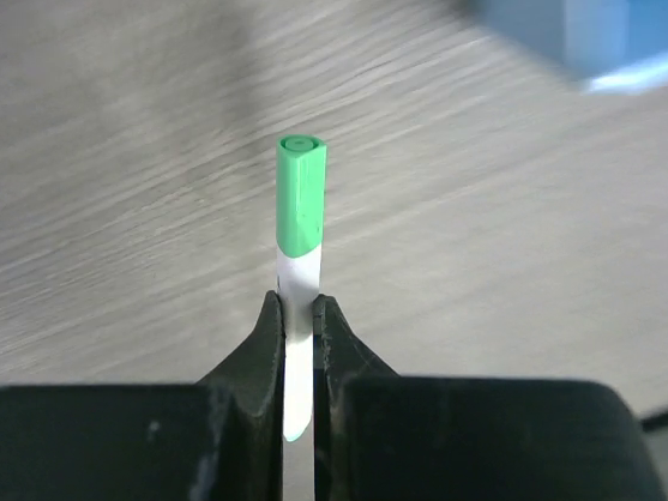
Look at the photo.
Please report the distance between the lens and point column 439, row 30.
163 millimeters
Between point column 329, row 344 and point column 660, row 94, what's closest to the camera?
point column 329, row 344
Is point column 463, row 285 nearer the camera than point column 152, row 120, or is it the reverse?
point column 152, row 120
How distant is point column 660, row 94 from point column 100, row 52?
212 millimeters
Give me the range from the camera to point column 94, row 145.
163 millimeters
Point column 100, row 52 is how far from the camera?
147 millimeters
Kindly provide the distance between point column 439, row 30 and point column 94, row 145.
128 millimeters
